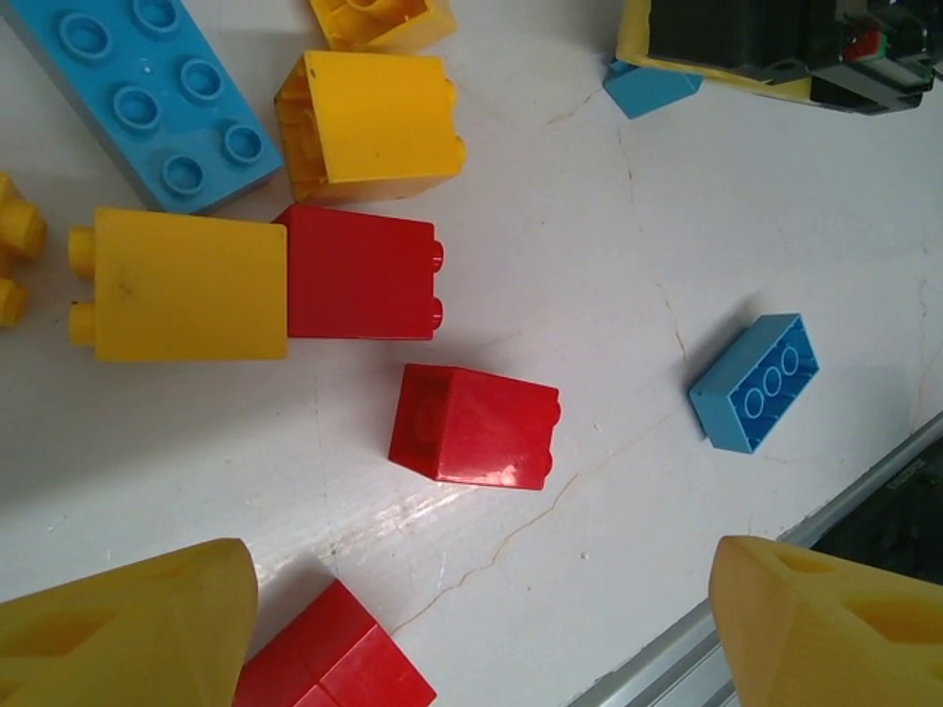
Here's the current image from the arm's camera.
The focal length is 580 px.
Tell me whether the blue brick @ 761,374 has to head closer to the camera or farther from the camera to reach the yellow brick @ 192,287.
closer
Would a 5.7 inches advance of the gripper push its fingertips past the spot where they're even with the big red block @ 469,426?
yes
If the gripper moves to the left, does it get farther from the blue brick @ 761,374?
yes
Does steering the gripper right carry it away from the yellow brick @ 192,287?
yes
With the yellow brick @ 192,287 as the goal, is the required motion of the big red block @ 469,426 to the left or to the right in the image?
left
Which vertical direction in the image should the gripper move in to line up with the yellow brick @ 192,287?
up
